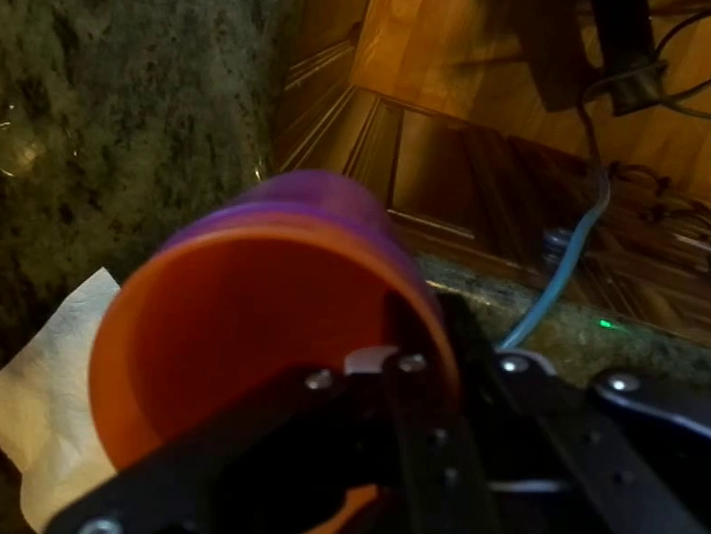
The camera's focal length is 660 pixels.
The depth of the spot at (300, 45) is 36.9 cm.
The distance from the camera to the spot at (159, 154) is 38.6 cm.
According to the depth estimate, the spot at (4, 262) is 42.4 cm from the camera.
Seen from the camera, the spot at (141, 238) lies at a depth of 40.8 cm.
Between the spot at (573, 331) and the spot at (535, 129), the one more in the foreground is the spot at (573, 331).
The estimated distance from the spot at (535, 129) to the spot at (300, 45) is 94.3 cm.
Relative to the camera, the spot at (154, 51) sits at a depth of 36.4 cm.
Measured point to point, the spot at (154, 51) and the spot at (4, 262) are 17.9 cm apart.
